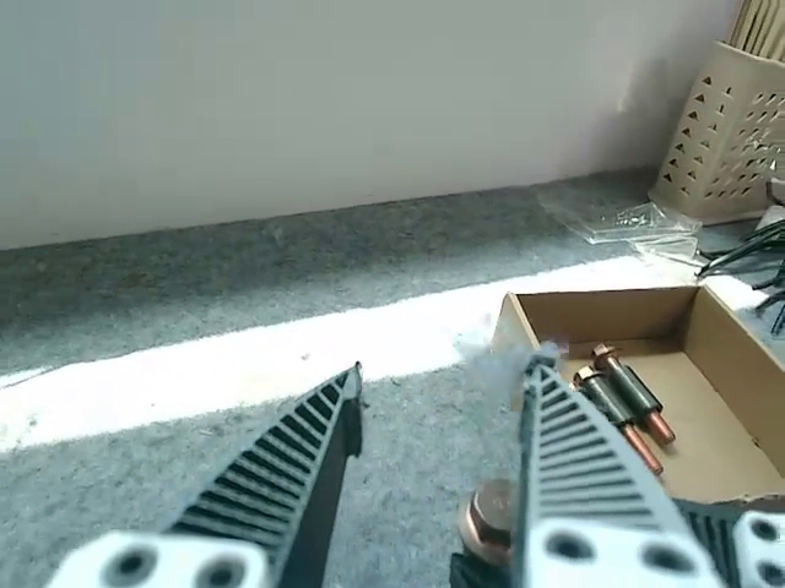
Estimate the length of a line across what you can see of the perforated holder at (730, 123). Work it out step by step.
Real span ≈ 15.4 cm
Opposite edges: (701, 221), (768, 58)
Apparent span = √((768 - 701)² + (221 - 58)²) = 176 px
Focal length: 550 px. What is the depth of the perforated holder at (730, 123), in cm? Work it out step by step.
Distance from the camera = focal length × real span / apparent span = 550 × 15.4 / 176 = 48.1 cm
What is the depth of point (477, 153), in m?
0.540
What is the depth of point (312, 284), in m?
0.426
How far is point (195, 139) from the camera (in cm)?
43.0
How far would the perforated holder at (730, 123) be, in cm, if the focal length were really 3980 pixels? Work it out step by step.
Distance from the camera = focal length × real span / apparent span = 3980 × 15.4 / 176 = 348.2 cm
